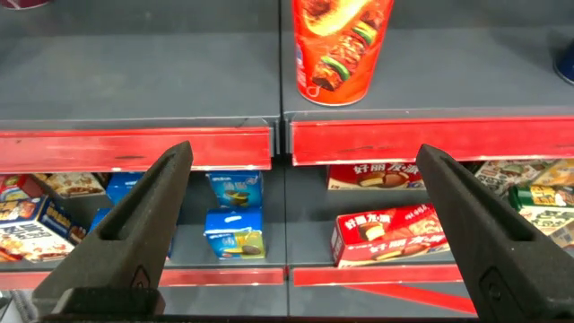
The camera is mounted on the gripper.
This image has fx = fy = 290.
The camera is separated from pixel (58, 296) by 6 centimeters.
Pixel (387, 296) is farther from the camera than pixel (172, 157) by 75 centimeters.
Looking at pixel (437, 39) and pixel (145, 256), what sits nearer the lens is pixel (145, 256).
Of the two, pixel (22, 205) and pixel (377, 45), the one nearest the camera is pixel (377, 45).
The distance from pixel (58, 296) to pixel (172, 157) is 6 centimeters.
